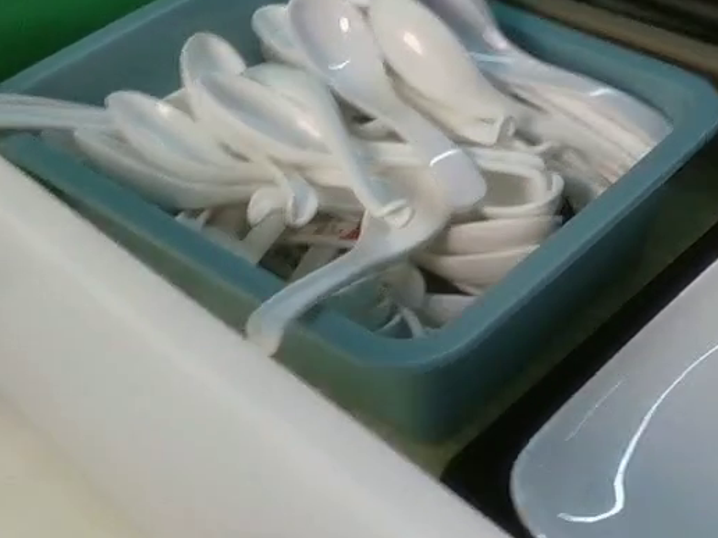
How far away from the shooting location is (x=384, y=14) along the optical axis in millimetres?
593

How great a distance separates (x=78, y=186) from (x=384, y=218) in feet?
0.501

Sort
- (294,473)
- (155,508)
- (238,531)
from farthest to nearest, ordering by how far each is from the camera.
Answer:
(155,508), (238,531), (294,473)

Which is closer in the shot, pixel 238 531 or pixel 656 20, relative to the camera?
pixel 238 531

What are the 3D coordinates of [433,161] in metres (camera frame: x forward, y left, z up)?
(0.562, -0.033, 0.048)

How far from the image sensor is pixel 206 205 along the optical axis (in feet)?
2.015

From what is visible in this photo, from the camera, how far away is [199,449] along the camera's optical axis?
0.437 meters

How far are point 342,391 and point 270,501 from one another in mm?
126

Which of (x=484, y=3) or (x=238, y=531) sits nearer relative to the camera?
(x=238, y=531)

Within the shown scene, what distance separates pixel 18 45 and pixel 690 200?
36.5cm

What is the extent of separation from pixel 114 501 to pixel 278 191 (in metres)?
0.152

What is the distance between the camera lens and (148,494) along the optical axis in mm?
507

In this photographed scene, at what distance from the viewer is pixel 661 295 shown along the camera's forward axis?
57.9cm

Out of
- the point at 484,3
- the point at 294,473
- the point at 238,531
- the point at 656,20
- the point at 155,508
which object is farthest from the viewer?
the point at 656,20

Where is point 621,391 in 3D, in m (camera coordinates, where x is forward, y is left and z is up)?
(0.542, -0.114, -0.053)

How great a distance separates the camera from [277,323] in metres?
0.487

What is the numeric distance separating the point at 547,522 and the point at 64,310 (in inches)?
8.00

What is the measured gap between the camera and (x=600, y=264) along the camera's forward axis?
0.551 meters

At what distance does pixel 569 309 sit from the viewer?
558 millimetres

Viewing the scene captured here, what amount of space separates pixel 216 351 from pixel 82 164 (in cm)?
23.5

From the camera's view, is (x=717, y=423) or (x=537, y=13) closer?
(x=717, y=423)

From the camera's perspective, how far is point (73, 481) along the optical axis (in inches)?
22.46

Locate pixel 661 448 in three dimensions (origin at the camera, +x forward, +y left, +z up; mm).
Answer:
(521, -126, -75)
